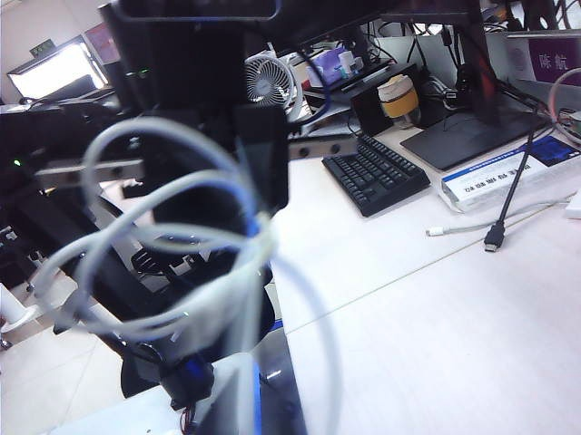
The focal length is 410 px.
What is the Euclidean distance between the spot at column 97, row 389 and the spot at column 290, row 33 (m)?
1.945 meters
Estimate the distance from the camera to the spot at column 316, row 53. I need it in m.
1.444 meters
Of the spot at column 290, row 33 and the spot at column 97, row 389, which has the smaller depth?
the spot at column 290, row 33
Given 1.7 meters, is the spot at column 519, row 55 nearer the camera than that? (yes/no)
yes
Check whether the distance from the camera to the spot at column 478, row 310 exceeds 0.2 meters. (yes/no)
yes
